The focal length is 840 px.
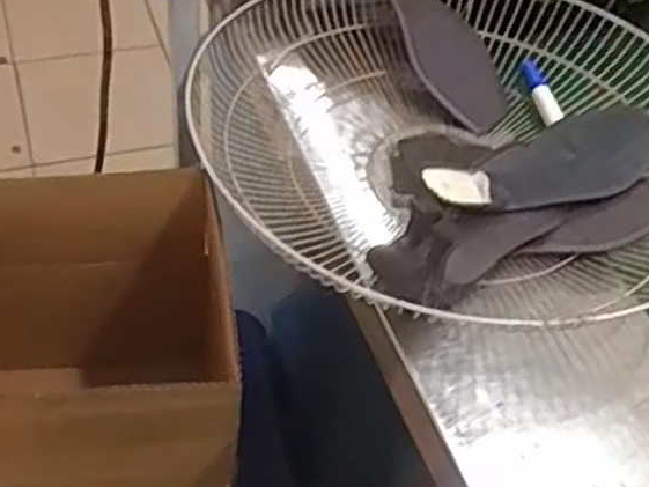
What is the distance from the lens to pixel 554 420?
57.9 cm

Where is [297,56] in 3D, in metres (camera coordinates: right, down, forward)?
(-0.027, -0.181, 0.821)

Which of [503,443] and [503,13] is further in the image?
[503,13]

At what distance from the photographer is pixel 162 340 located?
1.089 m

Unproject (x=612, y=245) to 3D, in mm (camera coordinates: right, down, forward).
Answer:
(221, 2, 669)

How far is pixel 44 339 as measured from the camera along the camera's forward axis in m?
1.079

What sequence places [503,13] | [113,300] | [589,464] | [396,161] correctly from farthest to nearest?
[113,300] → [503,13] → [396,161] → [589,464]

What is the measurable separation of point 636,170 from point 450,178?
0.570ft

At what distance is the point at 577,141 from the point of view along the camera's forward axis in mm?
735

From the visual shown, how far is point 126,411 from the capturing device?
729 millimetres

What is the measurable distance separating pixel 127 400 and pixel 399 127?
338 millimetres

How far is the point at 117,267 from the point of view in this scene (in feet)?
3.284

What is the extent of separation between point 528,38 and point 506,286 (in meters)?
0.312

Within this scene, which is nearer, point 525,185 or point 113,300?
point 525,185

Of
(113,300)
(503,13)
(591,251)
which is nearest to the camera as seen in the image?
(591,251)

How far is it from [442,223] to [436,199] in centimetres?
7.3

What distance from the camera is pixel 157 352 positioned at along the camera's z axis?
1101 millimetres

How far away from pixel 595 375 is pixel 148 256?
0.563m

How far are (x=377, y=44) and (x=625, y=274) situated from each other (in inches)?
13.48

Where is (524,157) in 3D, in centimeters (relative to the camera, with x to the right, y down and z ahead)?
(16.5, -7.1, 71.8)

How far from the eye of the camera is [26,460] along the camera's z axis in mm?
766

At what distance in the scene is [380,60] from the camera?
2.788ft

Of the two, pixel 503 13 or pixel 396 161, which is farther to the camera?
pixel 503 13
